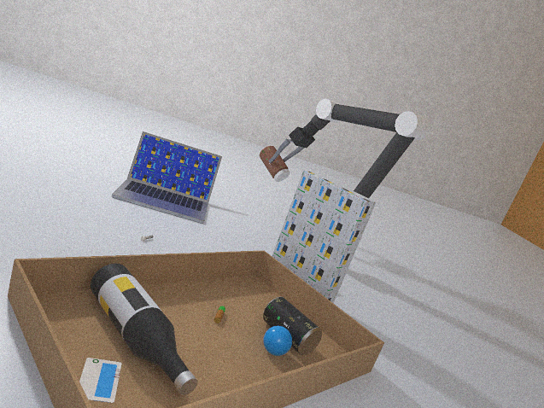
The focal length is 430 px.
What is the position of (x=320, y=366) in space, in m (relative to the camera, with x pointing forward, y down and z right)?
(0.752, 0.283, 0.085)

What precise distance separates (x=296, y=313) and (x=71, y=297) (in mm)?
443

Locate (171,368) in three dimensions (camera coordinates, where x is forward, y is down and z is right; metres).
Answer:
(0.650, 0.249, -0.152)

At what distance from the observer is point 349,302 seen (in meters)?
1.214

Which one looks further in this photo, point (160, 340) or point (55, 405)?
point (160, 340)

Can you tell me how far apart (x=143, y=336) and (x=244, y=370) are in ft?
0.664

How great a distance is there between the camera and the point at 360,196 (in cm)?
103.8

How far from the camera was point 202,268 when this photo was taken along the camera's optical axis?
1.031 meters

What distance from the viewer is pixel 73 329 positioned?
28.57 inches

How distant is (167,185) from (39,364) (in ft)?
3.279

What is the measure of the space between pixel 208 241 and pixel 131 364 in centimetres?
61.5

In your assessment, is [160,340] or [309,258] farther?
[309,258]

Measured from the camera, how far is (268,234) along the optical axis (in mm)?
1530

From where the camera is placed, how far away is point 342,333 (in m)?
0.965

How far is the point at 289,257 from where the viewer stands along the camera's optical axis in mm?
1139

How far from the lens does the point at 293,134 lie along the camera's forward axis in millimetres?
1573

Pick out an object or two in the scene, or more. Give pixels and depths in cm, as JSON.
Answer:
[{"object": "laptop", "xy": [170, 177], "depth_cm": 157.9}, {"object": "card", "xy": [100, 379], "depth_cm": 64.2}, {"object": "can", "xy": [294, 323], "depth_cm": 88.1}, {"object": "ball", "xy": [277, 340], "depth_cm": 82.4}]
